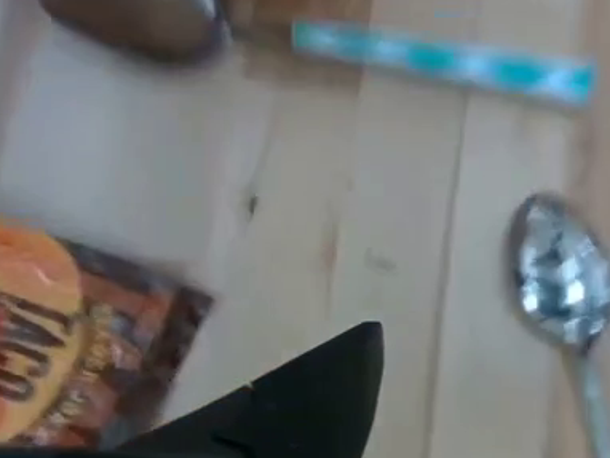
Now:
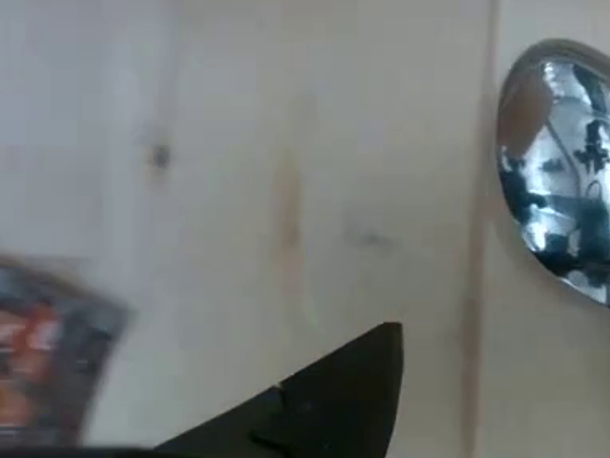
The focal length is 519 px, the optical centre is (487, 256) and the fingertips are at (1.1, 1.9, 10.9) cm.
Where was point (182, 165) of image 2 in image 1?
[264, 210]
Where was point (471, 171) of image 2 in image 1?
[442, 229]
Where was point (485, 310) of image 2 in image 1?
[445, 321]
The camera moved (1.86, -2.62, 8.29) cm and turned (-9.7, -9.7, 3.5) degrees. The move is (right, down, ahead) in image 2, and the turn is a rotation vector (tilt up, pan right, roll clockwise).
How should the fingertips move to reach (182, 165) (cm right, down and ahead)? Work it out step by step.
In image 1: (264, 210)
Lens distortion: small
Corrected for the turn = (264, 210) rotated by (9.7, 9.7, -3.5) degrees = (353, 135)
Parallax in x = 353 - 182 = 171 px
Pixels from centre = 353 - 487 = -134 px
Depth = (focal length × move right - pixels from centre × move ahead) / parallax = (519 × 1.86 - (-134) × 8.29) / 171 = (965.34 - (-1110.86)) / 171 = 2076.2 / 171 = 12.1 cm
Right of the camera = (x - centre x) × depth / focal length = (182 - 487) × 12.1 / 519 = -7.1 cm
Down from the camera = (y - centre y) × depth / focal length = (165 - 256) × 12.1 / 519 = -2.1 cm
From the fingertips = (right, down, depth) - fingertips = (-7.1, -2.1, 12.1) - (1.1, 1.9, 10.9) = (-8.2, -4.0, 1.2) cm
Between the fingers? no
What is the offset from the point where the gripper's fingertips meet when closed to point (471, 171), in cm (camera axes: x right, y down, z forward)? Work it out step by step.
In image 1: (442, 229)
Lens distortion: small
Corrected for the turn = (442, 229) rotated by (9.7, 9.7, -3.5) degrees = (526, 139)
Parallax in x = 526 - 471 = 55 px
Pixels from centre = 526 - 487 = 39 px
Depth = (focal length × move right - pixels from centre × move ahead) / parallax = (519 × 1.86 - 39 × 8.29) / 55 = (965.34 - 323.31) / 55 = 642.03 / 55 = 11.7 cm
Right of the camera = (x - centre x) × depth / focal length = (471 - 487) × 11.7 / 519 = -0.4 cm
Down from the camera = (y - centre y) × depth / focal length = (171 - 256) × 11.7 / 519 = -1.9 cm
From the fingertips = (right, down, depth) - fingertips = (-0.4, -1.9, 11.7) - (1.1, 1.9, 10.9) = (-1.5, -3.8, 0.8) cm
Between the fingers? no
